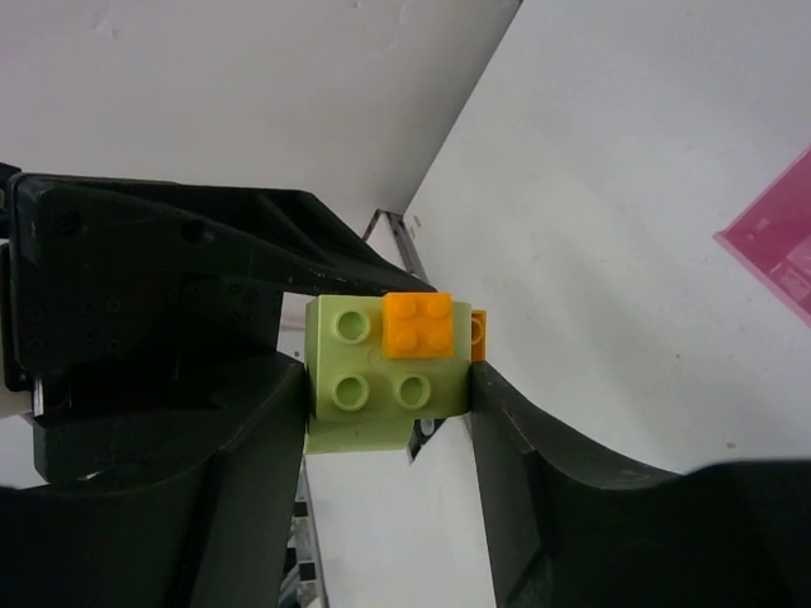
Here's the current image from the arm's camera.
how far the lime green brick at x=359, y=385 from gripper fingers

24 millimeters

